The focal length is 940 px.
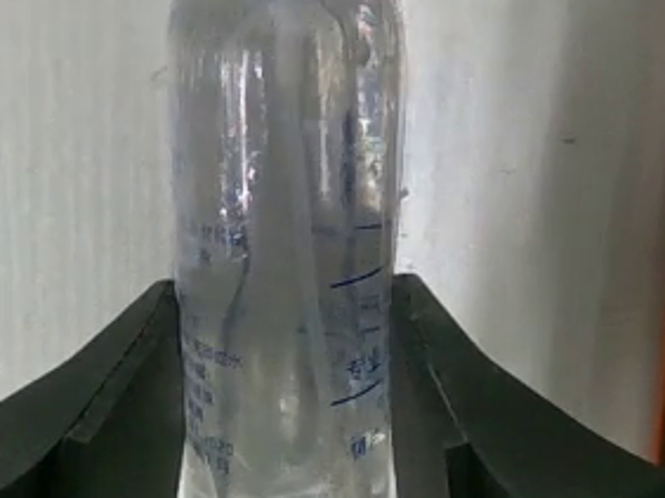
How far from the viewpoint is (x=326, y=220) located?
0.396 ft

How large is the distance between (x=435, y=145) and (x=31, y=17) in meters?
0.066

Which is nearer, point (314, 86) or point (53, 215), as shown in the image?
point (314, 86)

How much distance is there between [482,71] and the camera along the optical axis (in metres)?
0.149

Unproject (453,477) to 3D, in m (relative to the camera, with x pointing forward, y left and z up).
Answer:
(0.076, -0.010, -0.018)

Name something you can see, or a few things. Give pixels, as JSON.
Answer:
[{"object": "clear spray bottle", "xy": [279, 293]}]

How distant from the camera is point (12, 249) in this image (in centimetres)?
14.5

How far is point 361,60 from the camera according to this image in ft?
0.385

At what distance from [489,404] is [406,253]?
0.217 feet

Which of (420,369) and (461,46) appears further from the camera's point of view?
(461,46)

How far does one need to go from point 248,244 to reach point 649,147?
0.256 ft

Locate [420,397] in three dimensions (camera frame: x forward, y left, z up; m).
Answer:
(0.100, -0.009, -0.016)

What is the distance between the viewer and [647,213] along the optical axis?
16.4 cm

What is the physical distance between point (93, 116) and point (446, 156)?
57 millimetres

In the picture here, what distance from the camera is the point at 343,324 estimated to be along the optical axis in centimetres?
12.7

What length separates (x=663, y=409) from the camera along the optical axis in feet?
0.571

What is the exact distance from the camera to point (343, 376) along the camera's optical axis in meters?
0.129

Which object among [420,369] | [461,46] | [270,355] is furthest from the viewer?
[461,46]
